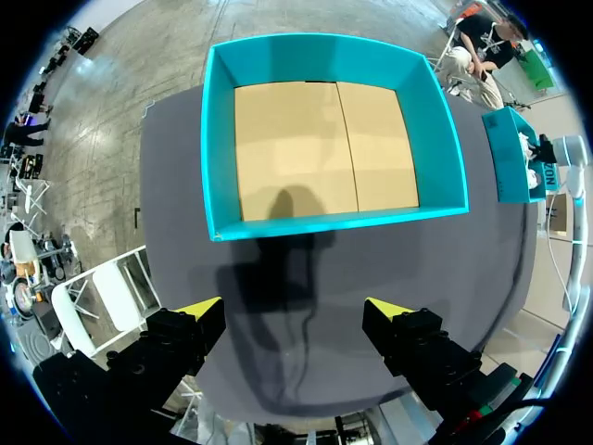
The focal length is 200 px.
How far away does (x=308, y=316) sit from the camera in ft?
1.196

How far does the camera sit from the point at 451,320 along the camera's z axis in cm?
39.2

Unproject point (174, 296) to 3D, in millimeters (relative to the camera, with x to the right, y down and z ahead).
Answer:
(-262, 151, 351)

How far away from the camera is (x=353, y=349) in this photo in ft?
1.240

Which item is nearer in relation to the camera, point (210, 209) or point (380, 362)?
point (210, 209)

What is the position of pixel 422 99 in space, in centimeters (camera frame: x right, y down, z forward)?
(24.5, -24.4, 25.6)

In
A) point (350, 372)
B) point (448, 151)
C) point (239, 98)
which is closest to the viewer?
point (448, 151)

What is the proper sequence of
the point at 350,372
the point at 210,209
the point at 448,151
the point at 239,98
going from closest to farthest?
the point at 210,209 < the point at 448,151 < the point at 239,98 < the point at 350,372

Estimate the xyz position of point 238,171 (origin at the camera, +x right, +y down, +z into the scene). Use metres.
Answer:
(-0.101, -0.098, 0.331)

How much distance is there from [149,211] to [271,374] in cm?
46.6

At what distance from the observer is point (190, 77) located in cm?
100.4

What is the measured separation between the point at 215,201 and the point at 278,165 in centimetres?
15.6

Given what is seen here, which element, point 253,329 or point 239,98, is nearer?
point 239,98

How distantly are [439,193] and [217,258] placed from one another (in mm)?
432

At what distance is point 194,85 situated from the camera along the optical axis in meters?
1.010

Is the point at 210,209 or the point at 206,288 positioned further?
the point at 206,288

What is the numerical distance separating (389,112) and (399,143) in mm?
73

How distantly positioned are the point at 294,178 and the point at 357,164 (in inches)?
4.78

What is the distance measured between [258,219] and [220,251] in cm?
9.5

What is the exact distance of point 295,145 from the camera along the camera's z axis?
0.332 m

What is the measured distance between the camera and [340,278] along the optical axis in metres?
0.360

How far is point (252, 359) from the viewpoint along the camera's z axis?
37.0 centimetres

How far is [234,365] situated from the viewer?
1.217ft
